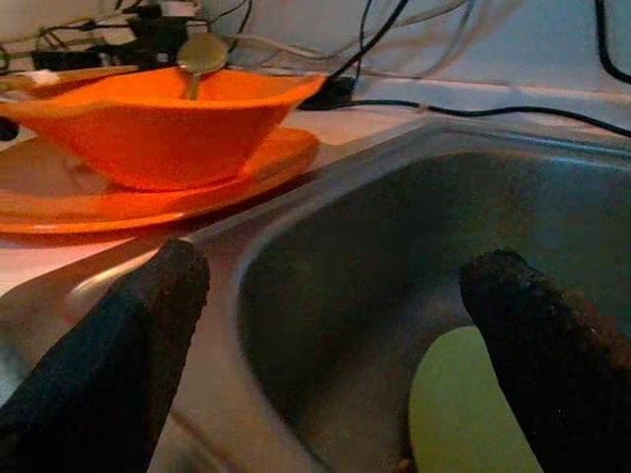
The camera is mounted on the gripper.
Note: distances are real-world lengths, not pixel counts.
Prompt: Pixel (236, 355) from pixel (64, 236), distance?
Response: 13.0 cm

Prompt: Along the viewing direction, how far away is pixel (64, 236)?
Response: 20.3 cm

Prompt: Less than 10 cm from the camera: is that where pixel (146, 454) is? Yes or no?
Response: yes

